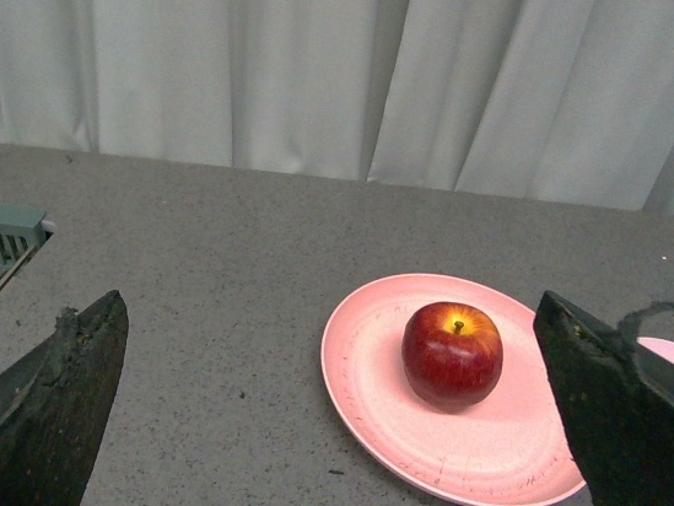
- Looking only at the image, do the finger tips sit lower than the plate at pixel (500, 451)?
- No.
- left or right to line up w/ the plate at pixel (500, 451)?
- Right for the plate at pixel (500, 451).
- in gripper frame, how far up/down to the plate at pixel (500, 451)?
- Go 27.5 centimeters down.
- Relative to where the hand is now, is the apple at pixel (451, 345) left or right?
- The answer is right.
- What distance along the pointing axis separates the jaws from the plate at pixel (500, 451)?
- The plate at pixel (500, 451) is 15.5 centimeters ahead.
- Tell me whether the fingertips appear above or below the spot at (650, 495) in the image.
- In the image, the fingertips are above the spot at (650, 495).
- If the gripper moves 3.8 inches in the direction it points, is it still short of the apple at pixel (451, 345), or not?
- Yes
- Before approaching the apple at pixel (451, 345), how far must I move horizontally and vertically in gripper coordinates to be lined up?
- It's 11.9 centimeters right and 19.9 centimeters down in the gripper's frame.
